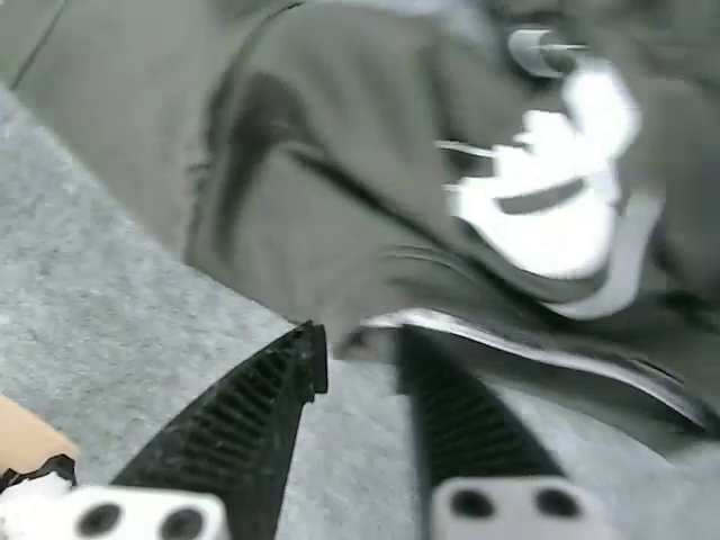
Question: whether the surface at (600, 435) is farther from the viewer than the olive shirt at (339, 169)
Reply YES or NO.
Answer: YES

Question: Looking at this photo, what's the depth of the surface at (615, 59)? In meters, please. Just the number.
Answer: 0.166

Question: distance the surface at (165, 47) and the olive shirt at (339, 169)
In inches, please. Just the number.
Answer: 2.8

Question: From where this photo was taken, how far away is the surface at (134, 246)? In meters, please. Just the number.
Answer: 0.199

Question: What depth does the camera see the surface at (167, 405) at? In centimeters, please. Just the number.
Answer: 22.0

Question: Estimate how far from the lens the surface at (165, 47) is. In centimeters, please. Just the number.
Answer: 17.5

